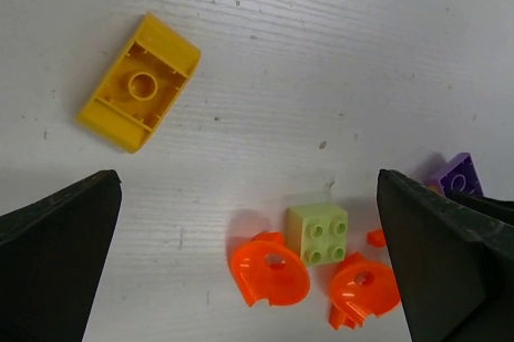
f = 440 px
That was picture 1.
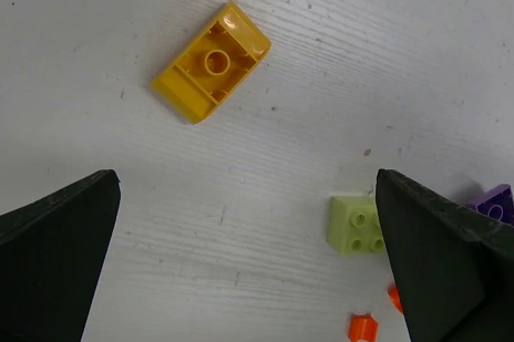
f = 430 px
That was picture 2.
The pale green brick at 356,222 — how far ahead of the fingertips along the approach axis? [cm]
4.0
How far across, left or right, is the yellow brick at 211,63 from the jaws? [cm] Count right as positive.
-2.0
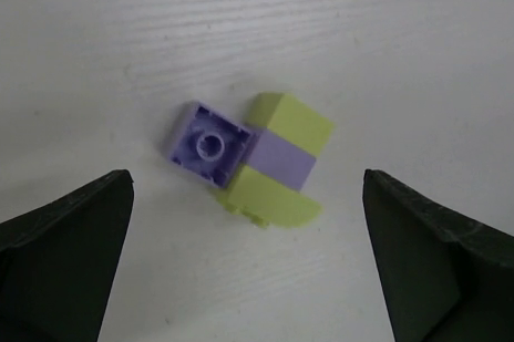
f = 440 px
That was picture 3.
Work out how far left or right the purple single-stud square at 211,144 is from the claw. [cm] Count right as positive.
-1.8
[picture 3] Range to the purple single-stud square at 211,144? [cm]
20.8
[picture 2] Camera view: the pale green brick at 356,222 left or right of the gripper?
right
